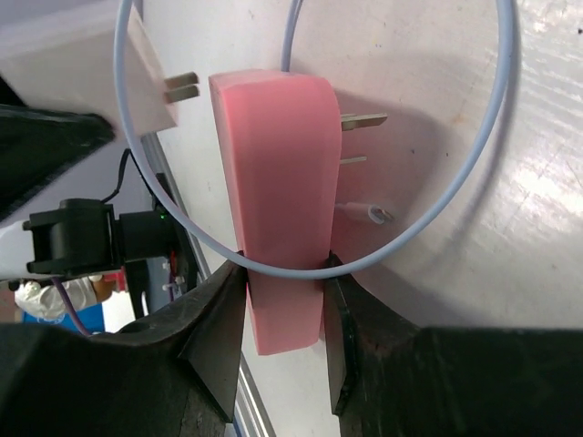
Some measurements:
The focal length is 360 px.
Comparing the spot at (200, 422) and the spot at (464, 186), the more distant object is the spot at (464, 186).
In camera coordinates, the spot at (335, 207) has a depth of 6 inches.
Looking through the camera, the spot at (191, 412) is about 3 inches away.
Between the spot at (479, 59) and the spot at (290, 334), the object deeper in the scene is the spot at (290, 334).
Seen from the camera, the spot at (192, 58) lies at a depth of 14 inches.
